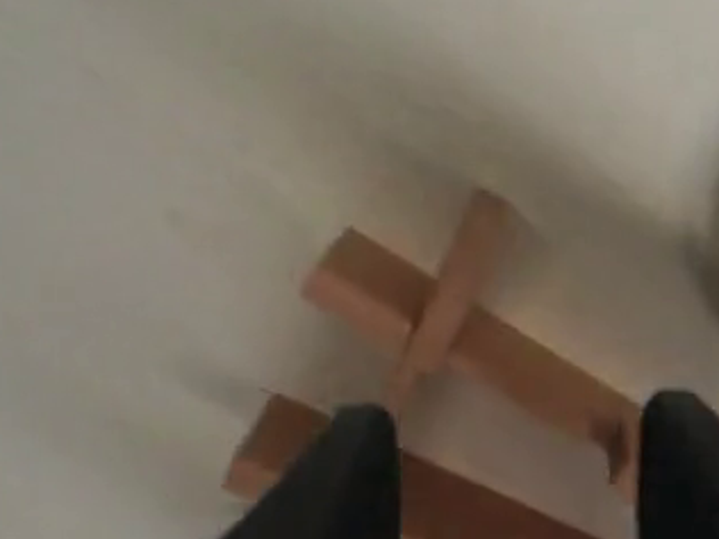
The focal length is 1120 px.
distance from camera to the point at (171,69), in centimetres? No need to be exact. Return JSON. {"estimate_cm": 19}
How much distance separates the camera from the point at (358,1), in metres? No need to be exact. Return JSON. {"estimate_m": 0.18}
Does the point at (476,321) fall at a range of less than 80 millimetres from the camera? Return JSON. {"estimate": false}
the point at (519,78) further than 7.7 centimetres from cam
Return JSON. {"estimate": true}
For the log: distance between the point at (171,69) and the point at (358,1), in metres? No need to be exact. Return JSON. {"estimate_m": 0.03}
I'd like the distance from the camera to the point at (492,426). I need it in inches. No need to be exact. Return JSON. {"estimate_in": 8}
